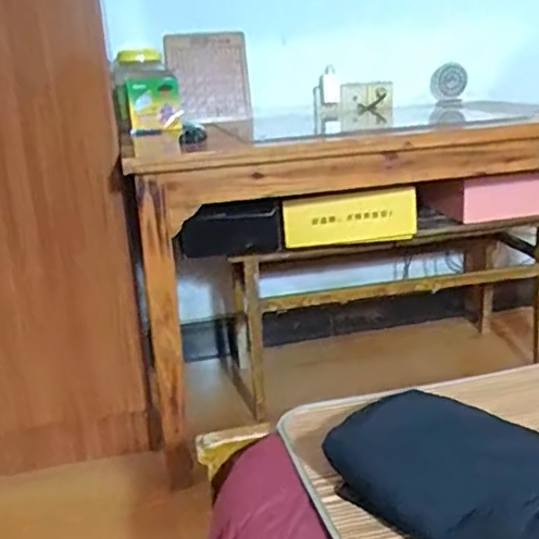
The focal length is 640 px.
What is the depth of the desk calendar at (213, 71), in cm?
169.0
